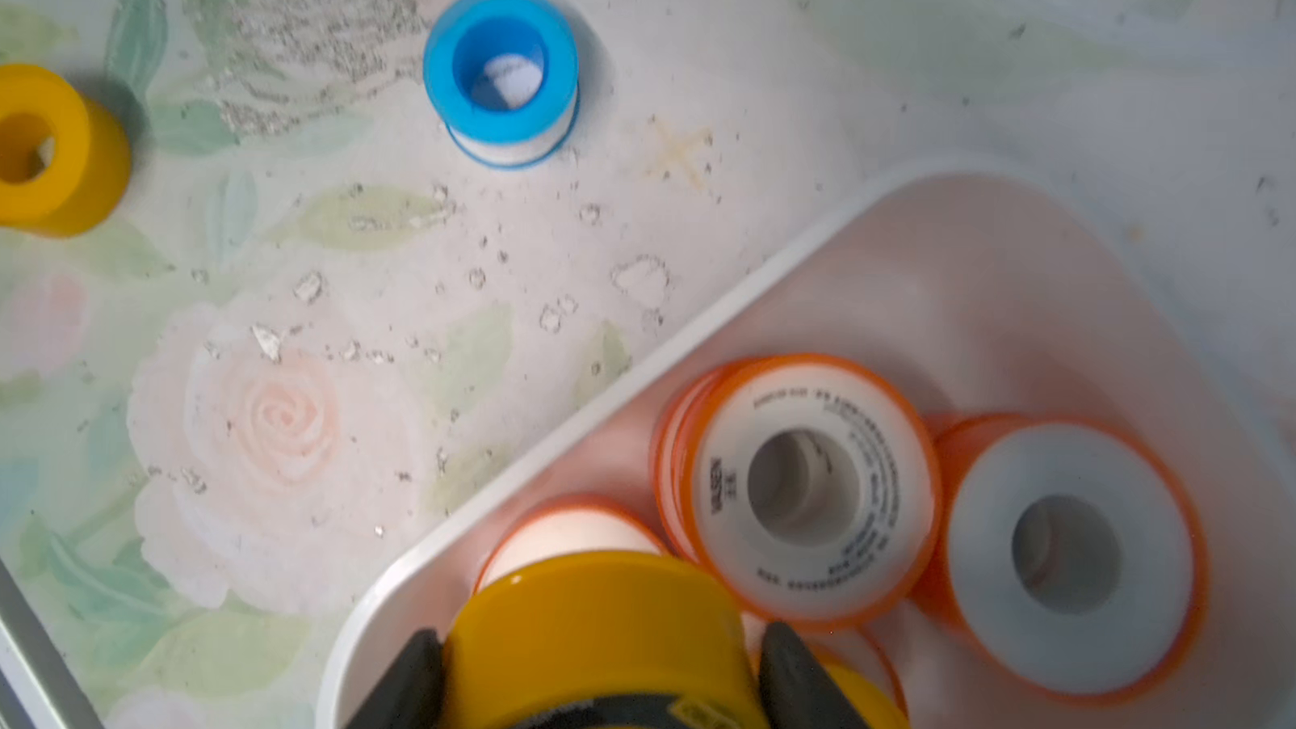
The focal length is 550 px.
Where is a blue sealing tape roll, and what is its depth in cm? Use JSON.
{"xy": [502, 41], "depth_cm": 20.9}
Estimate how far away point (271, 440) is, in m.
0.21
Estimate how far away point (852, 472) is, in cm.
15.3
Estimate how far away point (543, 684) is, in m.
0.07
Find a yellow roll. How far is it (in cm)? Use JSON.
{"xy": [18, 105], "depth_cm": 19.9}
